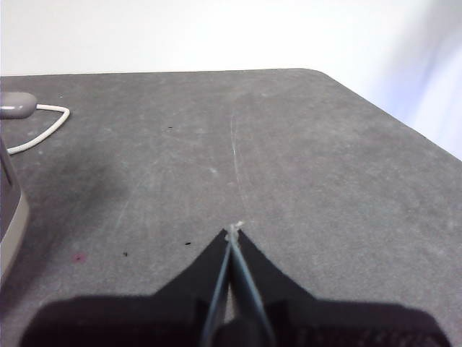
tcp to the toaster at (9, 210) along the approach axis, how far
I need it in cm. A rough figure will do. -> 10 cm
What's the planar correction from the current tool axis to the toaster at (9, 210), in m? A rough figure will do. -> 0.17 m to the left, then 0.04 m down
